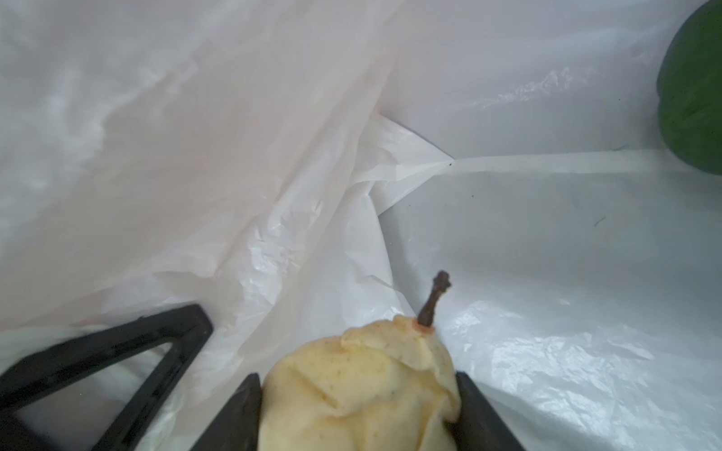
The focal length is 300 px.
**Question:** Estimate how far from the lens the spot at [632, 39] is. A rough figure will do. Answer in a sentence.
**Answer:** It's roughly 8in from the lens.

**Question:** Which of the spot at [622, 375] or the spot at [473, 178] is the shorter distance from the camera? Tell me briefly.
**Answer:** the spot at [622, 375]

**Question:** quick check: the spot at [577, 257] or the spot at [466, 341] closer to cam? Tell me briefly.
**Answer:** The spot at [577, 257], by the look of it.

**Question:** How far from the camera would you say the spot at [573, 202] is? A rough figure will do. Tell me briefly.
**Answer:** Estimated at 8in.

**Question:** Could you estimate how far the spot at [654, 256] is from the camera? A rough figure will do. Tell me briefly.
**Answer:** Estimated at 7in.

